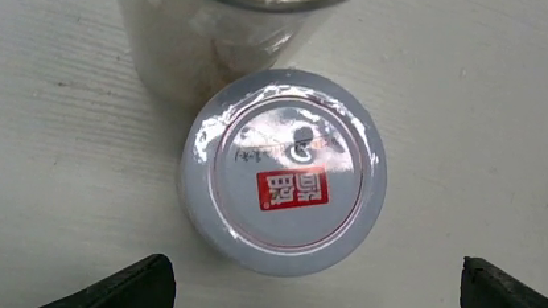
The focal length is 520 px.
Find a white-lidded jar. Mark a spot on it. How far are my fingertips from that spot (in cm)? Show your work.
Where the fingertips would meet: at (314, 268), depth ~ 14.9 cm
White-lidded jar: at (283, 172), depth ~ 15.0 cm
Forward = object depth - fingertip depth = 15.0 - 14.9 = 0.1 cm
Right of the fingertips ~ -0.9 cm
Down from the fingertips ~ -2.7 cm
Total distance = sqrt(forward**2 + right**2 + down**2) = sqrt(0.1**2 + (-0.9)**2 + (-2.7)**2) = 2.8 cm
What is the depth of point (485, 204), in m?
0.281
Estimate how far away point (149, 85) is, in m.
0.223
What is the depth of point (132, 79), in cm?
22.6
